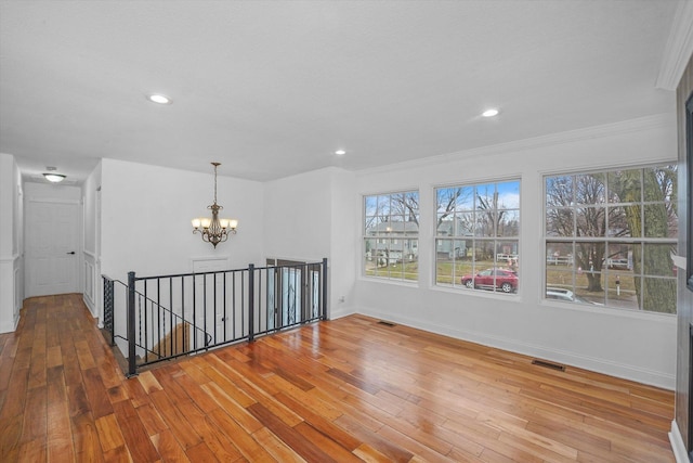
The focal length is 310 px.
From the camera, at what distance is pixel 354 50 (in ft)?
6.11

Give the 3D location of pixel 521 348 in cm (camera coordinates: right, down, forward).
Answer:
(206, 137, 364)

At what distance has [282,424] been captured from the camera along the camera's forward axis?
2287 mm

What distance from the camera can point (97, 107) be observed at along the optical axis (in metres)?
2.69

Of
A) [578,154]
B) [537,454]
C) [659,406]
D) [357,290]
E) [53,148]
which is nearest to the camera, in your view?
[537,454]

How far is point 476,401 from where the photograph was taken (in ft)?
8.57

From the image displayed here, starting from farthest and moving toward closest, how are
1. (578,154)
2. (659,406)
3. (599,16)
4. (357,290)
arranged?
(357,290) → (578,154) → (659,406) → (599,16)

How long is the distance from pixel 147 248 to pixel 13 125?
91.1 inches

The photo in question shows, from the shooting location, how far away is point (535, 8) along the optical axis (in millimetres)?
1524

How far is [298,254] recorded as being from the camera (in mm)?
5656

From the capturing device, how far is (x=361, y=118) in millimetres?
2977

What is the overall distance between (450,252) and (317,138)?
2433 millimetres

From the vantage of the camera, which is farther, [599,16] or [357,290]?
[357,290]

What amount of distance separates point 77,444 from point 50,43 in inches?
98.5

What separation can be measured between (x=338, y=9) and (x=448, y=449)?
2678mm

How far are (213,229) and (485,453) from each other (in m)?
5.10

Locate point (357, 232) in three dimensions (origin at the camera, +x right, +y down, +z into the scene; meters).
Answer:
(0.20, 0.02, 5.50)

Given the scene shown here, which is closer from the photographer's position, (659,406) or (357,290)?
(659,406)

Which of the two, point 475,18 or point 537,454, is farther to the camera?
point 537,454

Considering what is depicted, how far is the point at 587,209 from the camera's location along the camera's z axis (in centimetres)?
335

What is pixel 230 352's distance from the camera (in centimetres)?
359

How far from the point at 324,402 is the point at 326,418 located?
0.21 meters

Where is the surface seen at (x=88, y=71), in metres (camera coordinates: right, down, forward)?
(-1.73, -1.08, 2.08)
